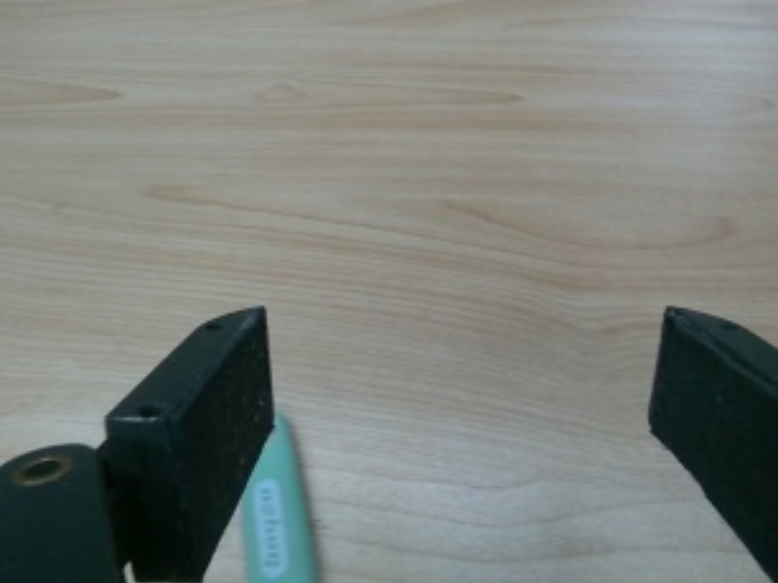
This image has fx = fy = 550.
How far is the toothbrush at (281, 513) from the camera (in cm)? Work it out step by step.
True span ≈ 1.7 cm
Edges: (243, 518), (309, 511)
Apparent span = √((309 − 243)² + (518 − 511)²) = 66 px
Distance from the camera = focal length × true span ÷ apparent span = 550 × 1.7 ÷ 66 = 14.2 cm
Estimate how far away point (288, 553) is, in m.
0.14
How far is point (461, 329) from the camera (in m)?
0.18
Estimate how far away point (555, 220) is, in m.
0.19
